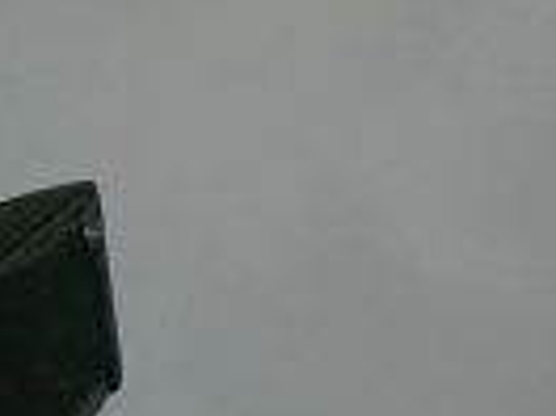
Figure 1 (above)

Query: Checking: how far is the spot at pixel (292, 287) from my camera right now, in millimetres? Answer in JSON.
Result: {"value_mm": 180}
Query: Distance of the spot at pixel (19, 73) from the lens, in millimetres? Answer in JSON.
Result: {"value_mm": 231}
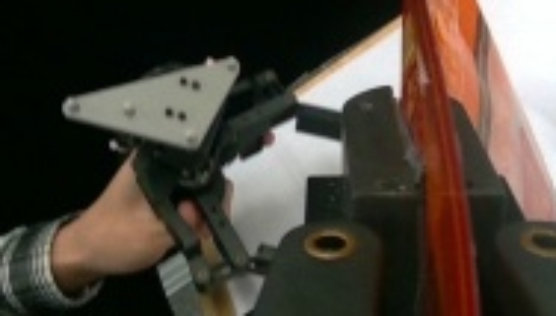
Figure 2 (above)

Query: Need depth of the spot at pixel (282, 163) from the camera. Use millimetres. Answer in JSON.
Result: {"value_mm": 534}
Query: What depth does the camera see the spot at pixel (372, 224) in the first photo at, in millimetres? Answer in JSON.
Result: {"value_mm": 182}
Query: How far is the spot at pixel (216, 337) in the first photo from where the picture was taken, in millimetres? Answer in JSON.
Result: {"value_mm": 179}
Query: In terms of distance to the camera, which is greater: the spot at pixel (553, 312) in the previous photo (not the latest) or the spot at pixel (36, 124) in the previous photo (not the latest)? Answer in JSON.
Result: {"value": "spot at pixel (36, 124) in the previous photo (not the latest)"}
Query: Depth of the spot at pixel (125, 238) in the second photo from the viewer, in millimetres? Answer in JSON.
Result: {"value_mm": 454}
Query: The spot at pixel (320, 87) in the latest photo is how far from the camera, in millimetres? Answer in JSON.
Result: {"value_mm": 582}
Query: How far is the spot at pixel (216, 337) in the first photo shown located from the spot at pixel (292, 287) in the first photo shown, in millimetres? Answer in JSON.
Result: {"value_mm": 17}
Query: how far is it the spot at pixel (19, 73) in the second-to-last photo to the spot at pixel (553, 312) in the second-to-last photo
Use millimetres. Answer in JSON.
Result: {"value_mm": 139}
